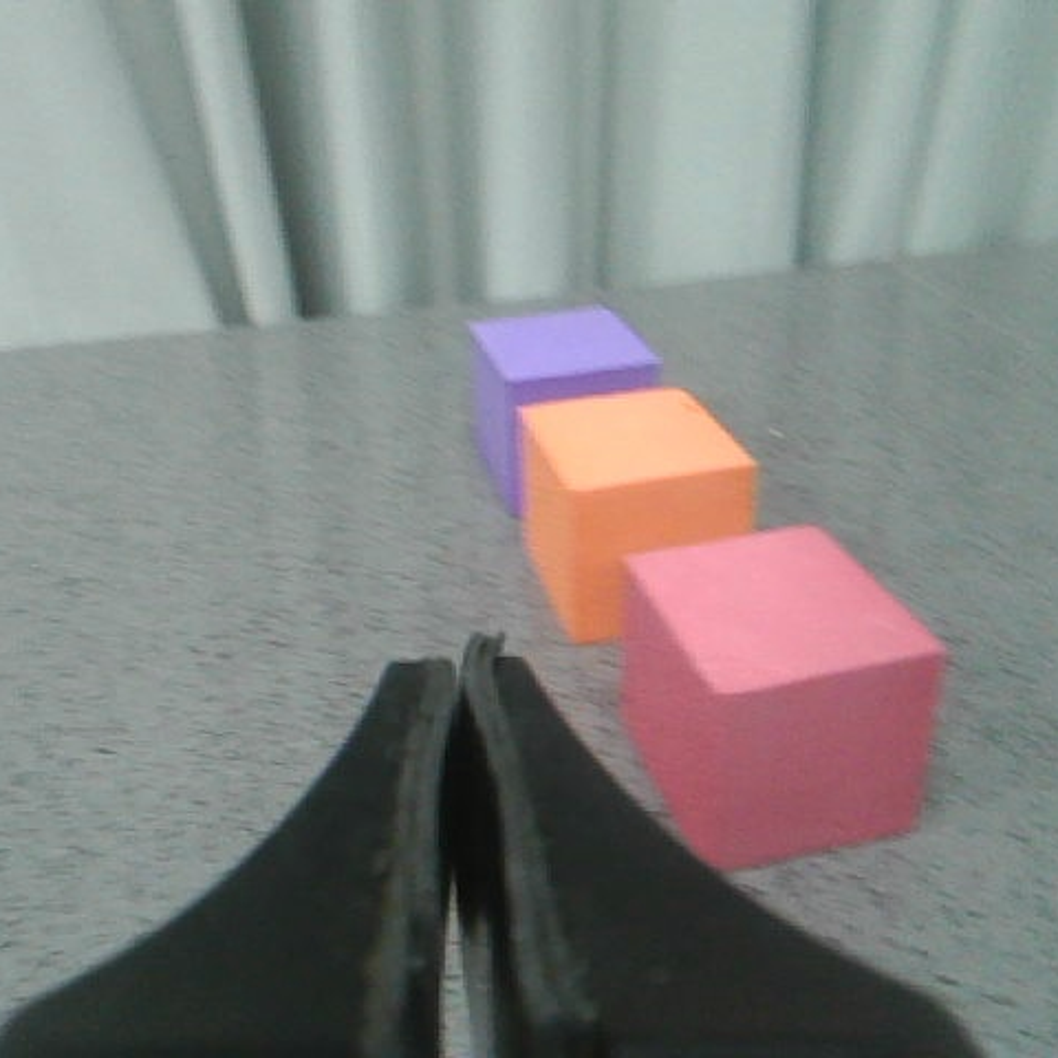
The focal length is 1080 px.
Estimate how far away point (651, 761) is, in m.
0.30
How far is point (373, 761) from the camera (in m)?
0.09
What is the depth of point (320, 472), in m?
0.47
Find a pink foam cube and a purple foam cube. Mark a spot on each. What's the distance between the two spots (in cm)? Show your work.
Pink foam cube: at (783, 684), depth ≈ 24.8 cm
Purple foam cube: at (567, 353), depth ≈ 42.0 cm
Offset in the image plane ≈ 10.1 cm
Depth offset = 42.0 - 24.8 = 17.2 cm
Distance = √(offset in the image plane² + depth offset²) = √(10.1² + 17.2²) = 19.9 cm
